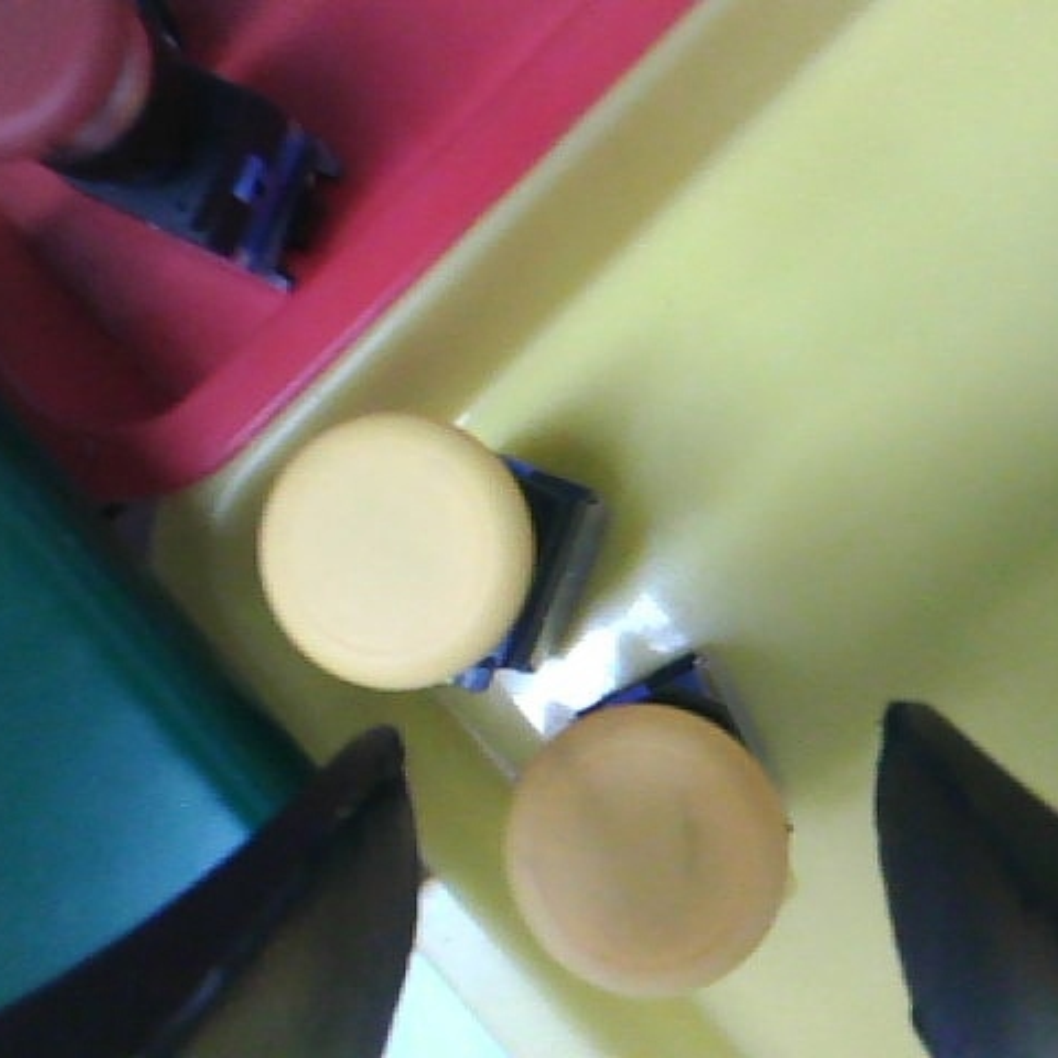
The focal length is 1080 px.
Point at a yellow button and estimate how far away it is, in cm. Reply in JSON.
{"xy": [649, 845], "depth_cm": 13.7}
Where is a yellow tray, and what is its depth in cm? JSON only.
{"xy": [992, 375], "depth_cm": 20.8}
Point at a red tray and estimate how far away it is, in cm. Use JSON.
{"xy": [452, 155], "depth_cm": 19.3}
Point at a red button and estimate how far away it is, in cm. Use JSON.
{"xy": [20, 71], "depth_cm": 15.3}
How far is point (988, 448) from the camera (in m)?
0.207
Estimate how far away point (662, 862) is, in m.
0.137
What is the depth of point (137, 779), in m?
0.148
